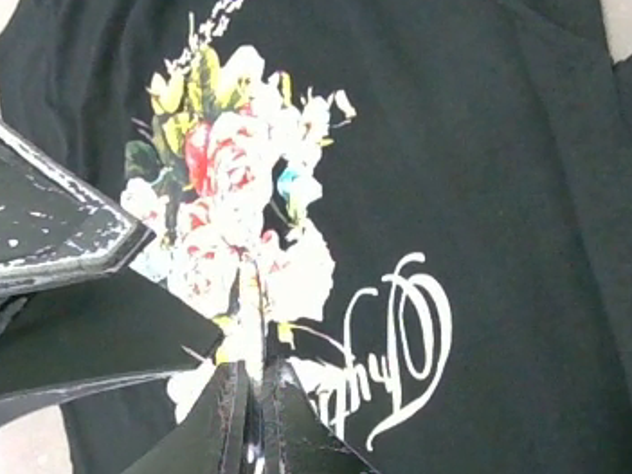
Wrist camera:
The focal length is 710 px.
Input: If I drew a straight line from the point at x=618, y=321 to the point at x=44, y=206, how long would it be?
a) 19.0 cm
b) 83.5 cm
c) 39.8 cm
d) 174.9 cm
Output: a
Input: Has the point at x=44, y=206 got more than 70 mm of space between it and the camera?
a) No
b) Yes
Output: b
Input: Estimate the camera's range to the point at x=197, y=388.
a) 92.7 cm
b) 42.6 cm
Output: b
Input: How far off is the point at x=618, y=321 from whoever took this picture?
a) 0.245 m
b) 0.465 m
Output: a
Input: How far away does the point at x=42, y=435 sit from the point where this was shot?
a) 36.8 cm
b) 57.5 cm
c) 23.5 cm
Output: b
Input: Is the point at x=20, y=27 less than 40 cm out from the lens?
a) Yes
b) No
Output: b
